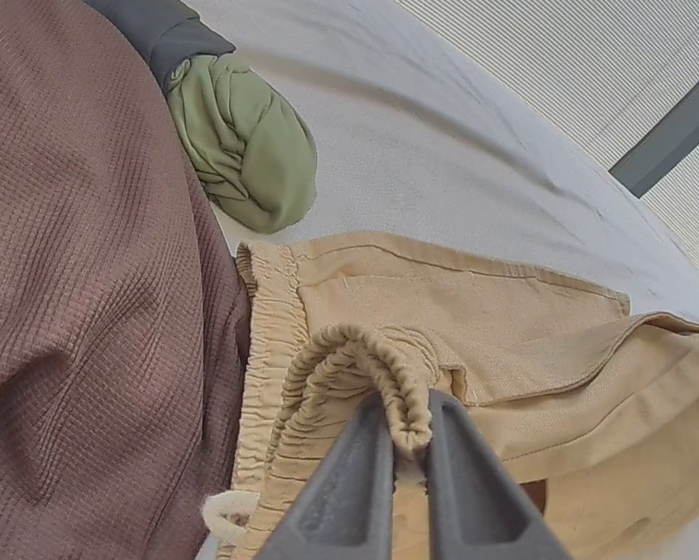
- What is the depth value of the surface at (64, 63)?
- Approximately 14.5 cm
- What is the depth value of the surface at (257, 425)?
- Approximately 15.8 cm
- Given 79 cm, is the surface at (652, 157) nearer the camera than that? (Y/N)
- N
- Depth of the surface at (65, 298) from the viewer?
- Approximately 11.0 cm
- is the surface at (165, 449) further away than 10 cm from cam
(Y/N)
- Y
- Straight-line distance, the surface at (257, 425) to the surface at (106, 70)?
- Approximately 18.5 cm
